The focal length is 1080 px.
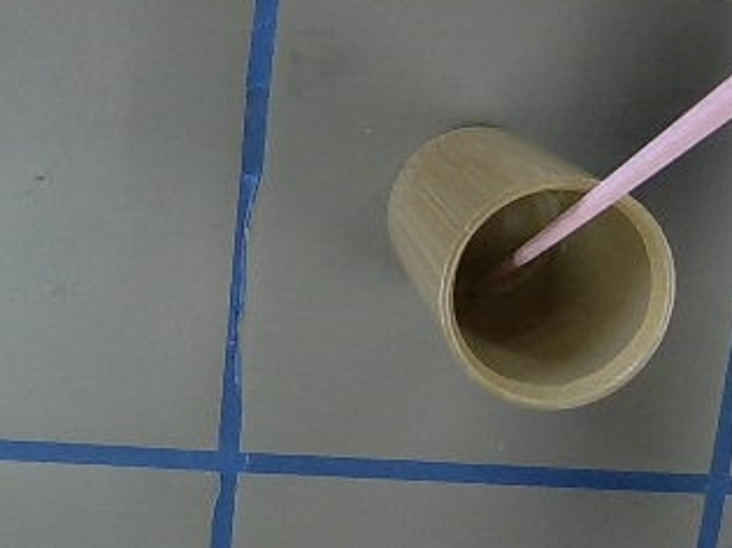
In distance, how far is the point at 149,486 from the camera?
0.513m

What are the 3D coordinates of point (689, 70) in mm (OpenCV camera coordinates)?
(144, -91, 488)

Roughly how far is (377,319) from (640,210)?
6.56 inches

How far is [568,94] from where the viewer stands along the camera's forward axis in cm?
48.4

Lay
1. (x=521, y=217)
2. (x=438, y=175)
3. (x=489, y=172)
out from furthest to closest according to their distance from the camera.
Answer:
(x=521, y=217)
(x=438, y=175)
(x=489, y=172)

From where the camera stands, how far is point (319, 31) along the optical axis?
464 millimetres

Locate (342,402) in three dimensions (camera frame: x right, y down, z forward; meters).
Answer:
(-0.011, 0.060, 0.512)

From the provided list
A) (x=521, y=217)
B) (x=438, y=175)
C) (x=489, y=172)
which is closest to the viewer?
(x=489, y=172)

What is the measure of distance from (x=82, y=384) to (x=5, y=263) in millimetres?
66

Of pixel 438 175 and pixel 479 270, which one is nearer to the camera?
pixel 438 175

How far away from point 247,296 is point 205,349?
0.032 m

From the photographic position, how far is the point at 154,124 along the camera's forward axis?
46.7 centimetres

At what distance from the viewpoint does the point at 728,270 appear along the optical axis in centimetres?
51.6

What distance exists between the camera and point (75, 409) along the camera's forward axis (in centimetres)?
49.8

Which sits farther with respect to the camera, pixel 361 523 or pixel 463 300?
pixel 361 523

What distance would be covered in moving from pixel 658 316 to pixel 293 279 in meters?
0.176

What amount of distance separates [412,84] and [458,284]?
9.1cm

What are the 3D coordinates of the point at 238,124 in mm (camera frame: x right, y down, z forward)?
(-56, -66, 471)

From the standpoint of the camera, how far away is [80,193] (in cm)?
47.2

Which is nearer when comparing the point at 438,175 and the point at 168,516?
the point at 438,175

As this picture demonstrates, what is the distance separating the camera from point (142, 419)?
503 millimetres

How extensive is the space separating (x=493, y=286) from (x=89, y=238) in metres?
0.181

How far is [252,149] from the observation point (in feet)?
1.558
